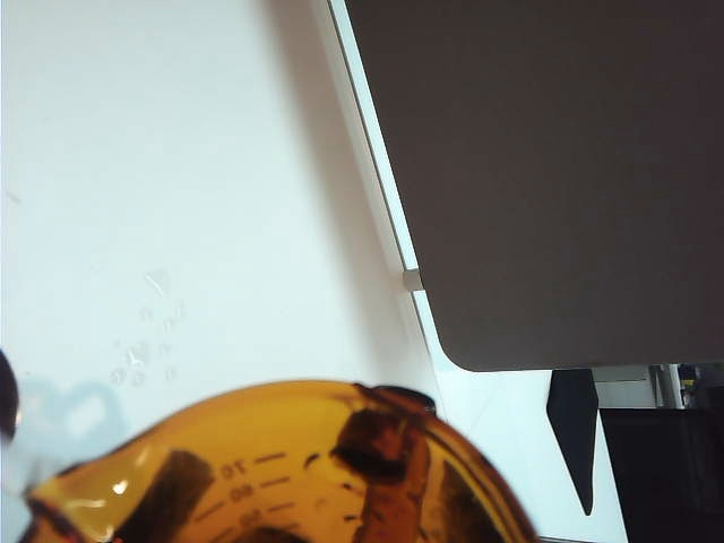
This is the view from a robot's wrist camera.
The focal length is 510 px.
- Camera-to-pixel (x=562, y=468) range (cm)? No need to be exact.
- ~91cm
- Looking at this photo, what's the depth of pixel (x=309, y=74) (cm)? No need to be exact.
- ~45cm
- Tell me the distance from the camera to pixel (x=558, y=329). I need it in cm. No need to be exact.
- ~45cm
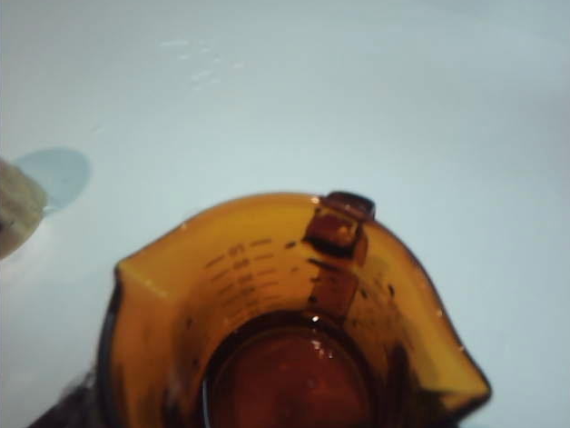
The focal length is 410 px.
- Camera-to-pixel (x=558, y=303) range (cm)? No need to be exact.
- ~14cm
- Looking at this photo, what's the depth of pixel (x=32, y=306) (cm)? No need to be exact.
- ~15cm
- Tell me the distance from the camera to pixel (x=417, y=10). I need it in cm. No need to be exact.
- ~28cm
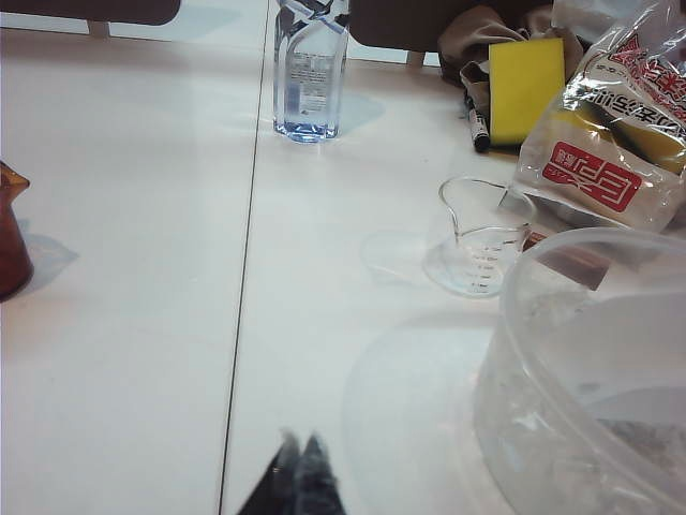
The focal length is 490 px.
- Camera-to-pixel (x=310, y=178) range (cm)? No need to be exact.
- ~40cm
- Looking at this photo, what's the depth of pixel (x=66, y=396) (cm)? No need to be exact.
- ~22cm
- Tell me the distance from the camera to pixel (x=481, y=18). I need it in cm. No need to be exact.
- ~57cm
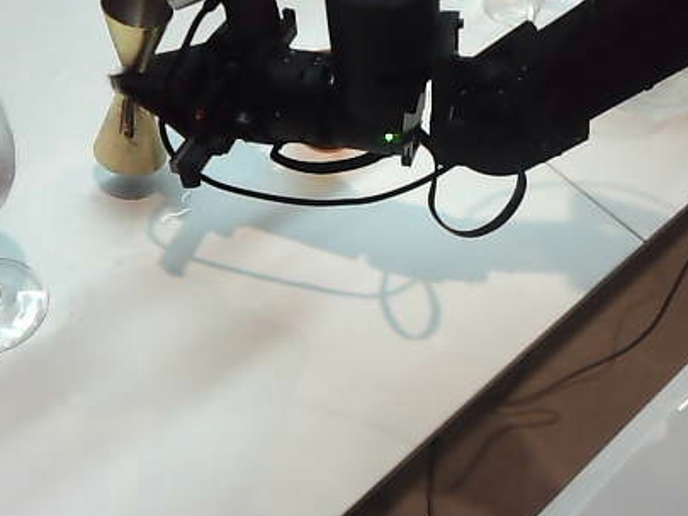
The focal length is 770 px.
- Camera-to-pixel (x=63, y=163) range (cm)? No need to be exact.
- ~60cm
- Looking at this photo, what's the depth of pixel (x=687, y=184) (cm)? No need to be exact.
- ~70cm
- Tell me the distance from the camera to pixel (x=620, y=51). I need it in cm. No need to be exact.
- ~37cm
